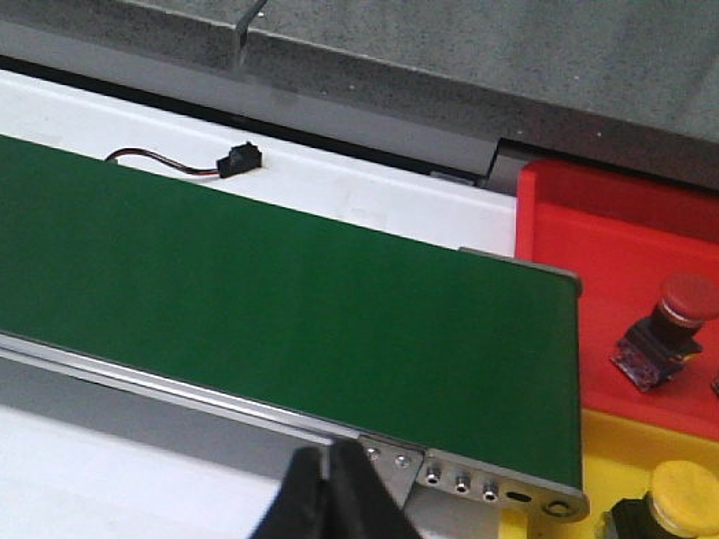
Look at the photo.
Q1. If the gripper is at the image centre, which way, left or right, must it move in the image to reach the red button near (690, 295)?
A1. right

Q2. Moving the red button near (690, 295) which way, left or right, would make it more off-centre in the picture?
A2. right

